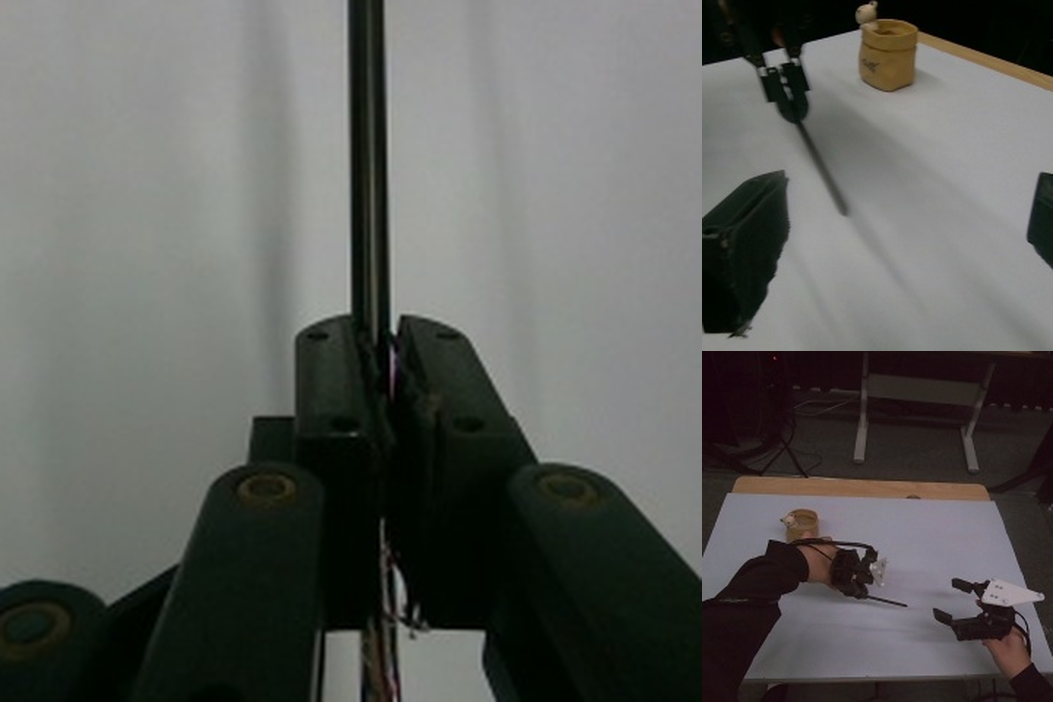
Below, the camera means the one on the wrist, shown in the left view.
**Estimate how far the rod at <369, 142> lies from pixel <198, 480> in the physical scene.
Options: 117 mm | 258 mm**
117 mm

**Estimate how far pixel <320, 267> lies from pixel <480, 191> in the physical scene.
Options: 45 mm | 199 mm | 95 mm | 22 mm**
45 mm

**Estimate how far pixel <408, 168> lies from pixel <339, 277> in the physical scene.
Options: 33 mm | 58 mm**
33 mm

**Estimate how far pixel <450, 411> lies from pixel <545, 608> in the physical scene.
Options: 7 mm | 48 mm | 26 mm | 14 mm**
26 mm

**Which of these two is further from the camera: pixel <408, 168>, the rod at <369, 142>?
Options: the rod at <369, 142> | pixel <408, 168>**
pixel <408, 168>

